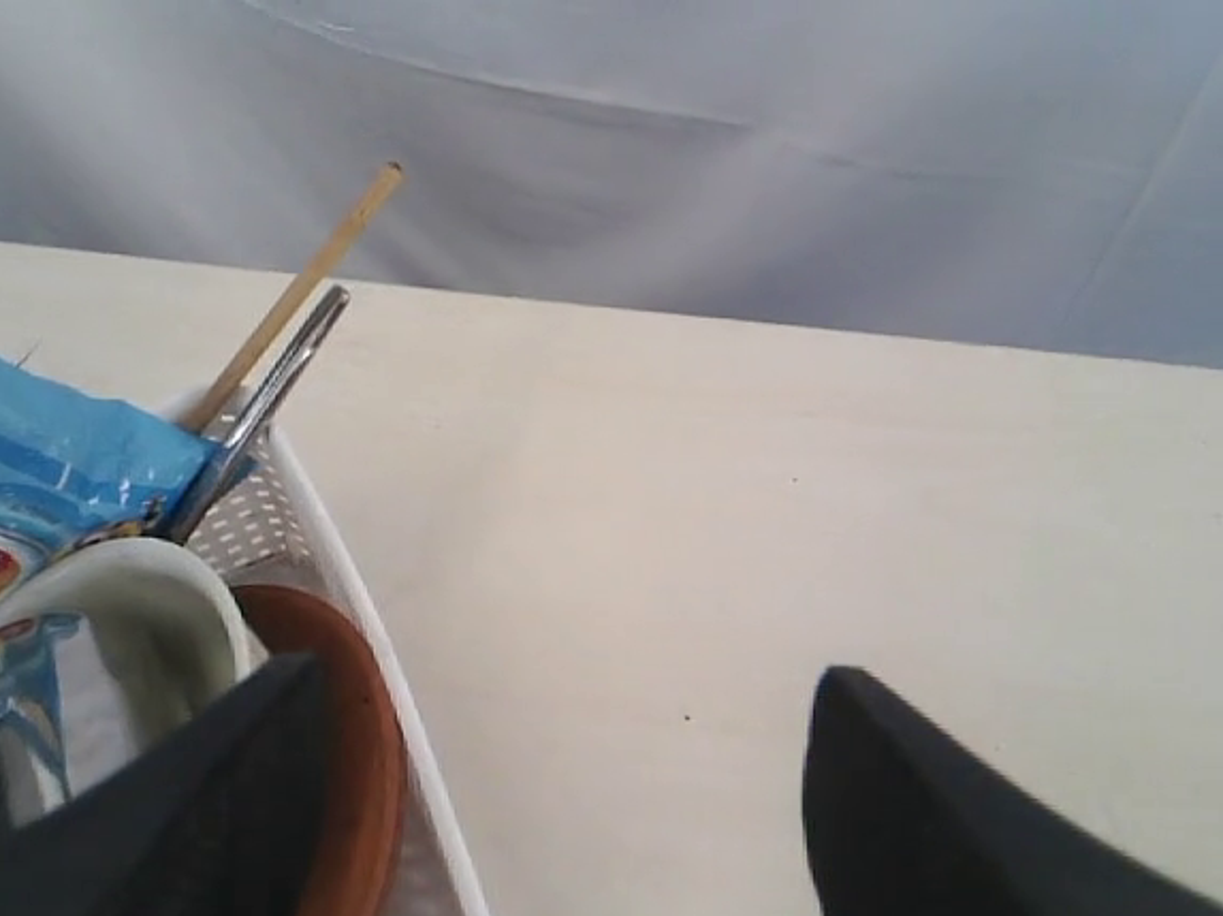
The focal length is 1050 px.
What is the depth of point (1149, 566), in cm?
34.9
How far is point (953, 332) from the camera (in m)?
0.720
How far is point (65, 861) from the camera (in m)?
0.073
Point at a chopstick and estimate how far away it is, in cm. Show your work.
Pixel: (336, 246)
Opposite edges: (188, 431), (398, 167)
Span in pixels = sqrt((398 - 188)^2 + (431 - 167)^2) = 337 px
Actual span: about 10.5 cm
Distance = focal length * actual span / span in pixels = 1050 * 10.5 / 337 = 32.7 cm
